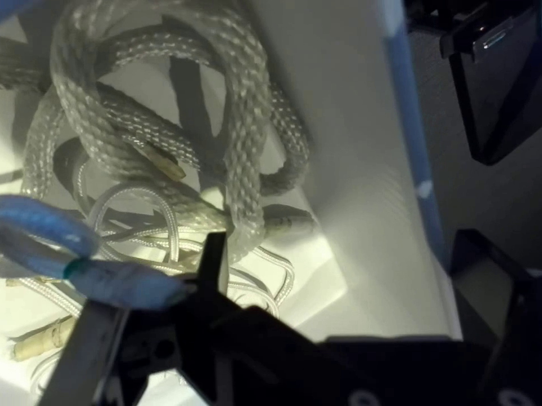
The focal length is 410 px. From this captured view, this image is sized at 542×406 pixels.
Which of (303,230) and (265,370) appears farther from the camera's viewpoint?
(303,230)

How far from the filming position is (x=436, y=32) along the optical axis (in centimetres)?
32.8

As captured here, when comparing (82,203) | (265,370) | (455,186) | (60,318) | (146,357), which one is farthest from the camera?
(455,186)

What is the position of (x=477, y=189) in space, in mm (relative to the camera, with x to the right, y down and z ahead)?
(897, -58, 1812)

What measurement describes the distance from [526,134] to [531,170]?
1772 mm

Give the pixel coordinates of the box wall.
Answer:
(358,226)

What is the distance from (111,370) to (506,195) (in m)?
2.174

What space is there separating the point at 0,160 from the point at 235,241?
0.139 m

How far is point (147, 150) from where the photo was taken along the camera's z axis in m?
0.232

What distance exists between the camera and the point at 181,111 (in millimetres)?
243

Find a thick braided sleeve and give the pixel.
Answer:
(248,141)

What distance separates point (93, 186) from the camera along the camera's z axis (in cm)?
24.3

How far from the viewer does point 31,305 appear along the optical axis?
0.903 feet

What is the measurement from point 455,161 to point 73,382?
174.6 cm

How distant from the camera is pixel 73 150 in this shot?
0.750 ft

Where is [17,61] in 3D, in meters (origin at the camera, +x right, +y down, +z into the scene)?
(-0.122, -0.069, 0.199)

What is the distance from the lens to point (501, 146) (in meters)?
0.422

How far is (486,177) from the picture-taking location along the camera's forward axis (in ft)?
5.898

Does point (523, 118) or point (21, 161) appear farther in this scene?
point (523, 118)
